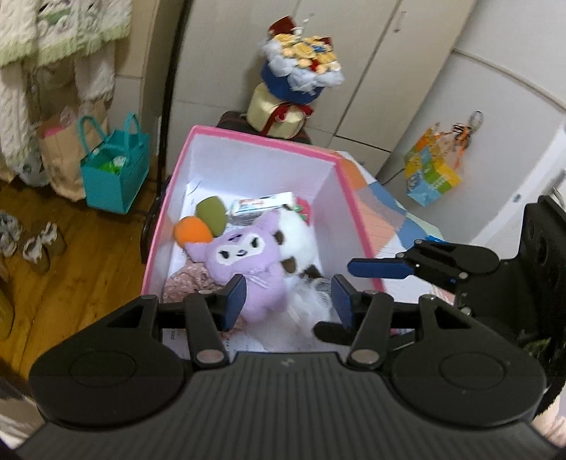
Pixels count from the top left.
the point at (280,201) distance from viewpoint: 32.7 centimeters
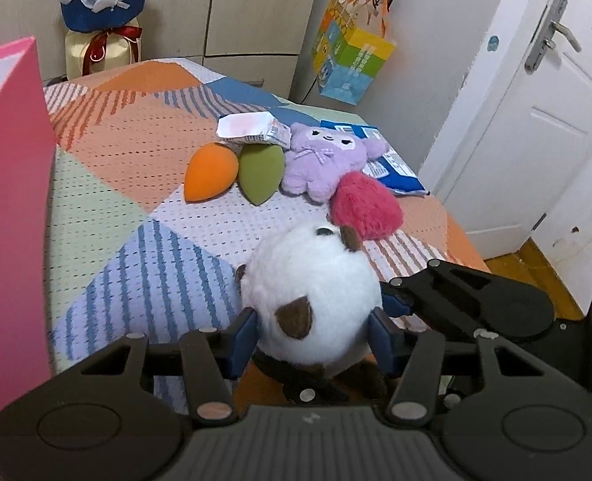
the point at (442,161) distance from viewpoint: 70.8 centimeters
